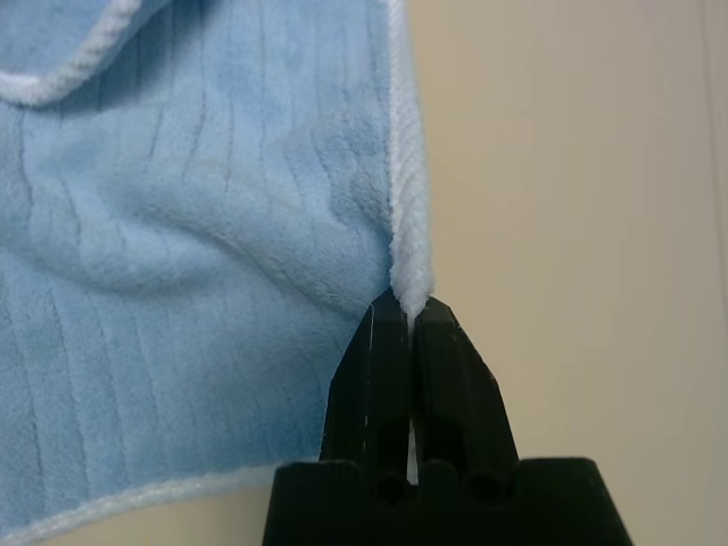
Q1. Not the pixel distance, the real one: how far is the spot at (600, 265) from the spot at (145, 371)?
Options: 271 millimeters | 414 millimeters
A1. 271 millimeters

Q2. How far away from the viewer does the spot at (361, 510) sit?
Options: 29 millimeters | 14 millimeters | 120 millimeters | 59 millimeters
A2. 59 millimeters

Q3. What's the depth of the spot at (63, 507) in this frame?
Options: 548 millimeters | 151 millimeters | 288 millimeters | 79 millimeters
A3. 151 millimeters

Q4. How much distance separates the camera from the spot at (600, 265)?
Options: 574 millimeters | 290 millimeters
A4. 290 millimeters

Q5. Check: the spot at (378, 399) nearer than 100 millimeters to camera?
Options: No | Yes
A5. Yes

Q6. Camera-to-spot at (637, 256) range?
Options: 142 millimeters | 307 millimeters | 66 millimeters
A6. 307 millimeters

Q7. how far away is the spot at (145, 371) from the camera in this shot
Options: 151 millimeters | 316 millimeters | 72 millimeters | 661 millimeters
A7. 151 millimeters

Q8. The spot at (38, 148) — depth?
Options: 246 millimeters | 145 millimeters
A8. 145 millimeters

